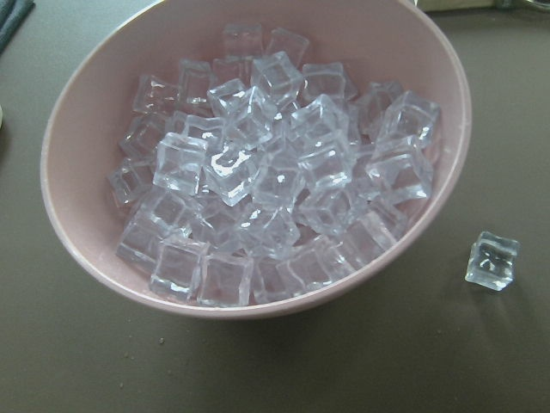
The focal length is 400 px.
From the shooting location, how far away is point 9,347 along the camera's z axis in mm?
254

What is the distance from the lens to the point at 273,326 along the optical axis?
0.236 metres

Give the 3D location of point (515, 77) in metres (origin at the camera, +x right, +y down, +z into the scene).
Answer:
(0.175, -0.096, 0.291)

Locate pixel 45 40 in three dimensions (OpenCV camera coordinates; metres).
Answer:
(-0.228, -0.167, 0.394)

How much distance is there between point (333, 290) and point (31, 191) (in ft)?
0.870

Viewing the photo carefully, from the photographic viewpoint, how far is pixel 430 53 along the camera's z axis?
0.624ft

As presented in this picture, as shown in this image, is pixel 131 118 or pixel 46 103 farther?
pixel 46 103

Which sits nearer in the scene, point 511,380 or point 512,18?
point 511,380

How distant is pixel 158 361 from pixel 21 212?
0.538 feet

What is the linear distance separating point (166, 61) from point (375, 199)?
15.4 centimetres

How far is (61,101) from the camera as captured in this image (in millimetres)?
217

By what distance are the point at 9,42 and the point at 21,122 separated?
0.119 m

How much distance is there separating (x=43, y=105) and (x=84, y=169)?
0.180 metres

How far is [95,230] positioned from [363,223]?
0.132 meters

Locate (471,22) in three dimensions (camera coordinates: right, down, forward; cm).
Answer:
(15.8, -15.0, 32.1)

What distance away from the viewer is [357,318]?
0.231 meters

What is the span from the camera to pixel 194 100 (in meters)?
0.249

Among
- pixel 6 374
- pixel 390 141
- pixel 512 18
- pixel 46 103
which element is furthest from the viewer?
pixel 46 103

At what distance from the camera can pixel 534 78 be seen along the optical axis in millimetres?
288

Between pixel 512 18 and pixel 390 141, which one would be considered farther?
pixel 512 18

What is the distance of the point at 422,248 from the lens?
0.805ft

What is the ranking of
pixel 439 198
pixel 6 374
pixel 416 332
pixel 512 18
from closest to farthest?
pixel 439 198 → pixel 416 332 → pixel 6 374 → pixel 512 18

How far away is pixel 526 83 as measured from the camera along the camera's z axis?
288mm
